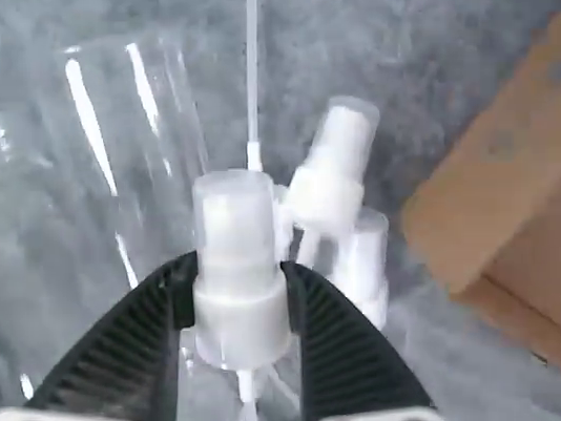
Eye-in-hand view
[INFO] camera range to the spot at <108, 167> (cm): 17
[INFO] sensor-to-spot at <379, 362> distance (cm): 9
[INFO] farther of the spot at <181, 214> and the spot at <324, 223>: spot at <181, 214>
[INFO] distant one of the spot at <525, 240>, the spot at <295, 216>: spot at <525, 240>
[INFO] the spot at <194, 153> range from camera (cm): 17
[INFO] the spot at <295, 216> → the spot at <108, 167> length (cm): 7
